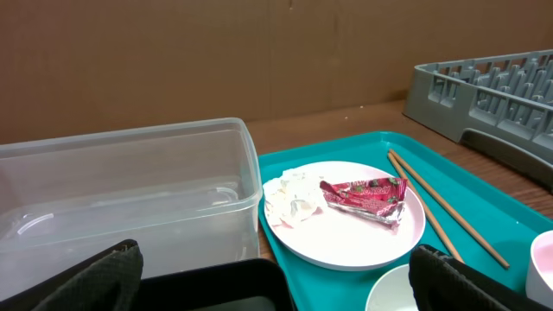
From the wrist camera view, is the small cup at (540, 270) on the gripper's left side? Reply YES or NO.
NO.

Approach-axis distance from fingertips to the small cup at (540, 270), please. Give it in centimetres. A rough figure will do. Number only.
9

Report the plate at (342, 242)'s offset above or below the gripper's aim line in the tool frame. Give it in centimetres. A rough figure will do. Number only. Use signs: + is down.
15

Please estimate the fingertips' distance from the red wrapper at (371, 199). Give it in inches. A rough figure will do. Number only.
10

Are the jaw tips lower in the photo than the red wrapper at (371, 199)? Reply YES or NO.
YES.

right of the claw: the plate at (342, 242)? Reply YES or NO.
YES.

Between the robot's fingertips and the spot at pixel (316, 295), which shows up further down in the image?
The spot at pixel (316, 295).

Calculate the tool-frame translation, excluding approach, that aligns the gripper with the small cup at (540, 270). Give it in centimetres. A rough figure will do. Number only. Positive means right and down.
[21, 11]

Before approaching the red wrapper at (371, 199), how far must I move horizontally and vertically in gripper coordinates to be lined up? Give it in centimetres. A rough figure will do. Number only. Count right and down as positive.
[11, 12]

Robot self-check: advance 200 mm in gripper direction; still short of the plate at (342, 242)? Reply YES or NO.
NO.

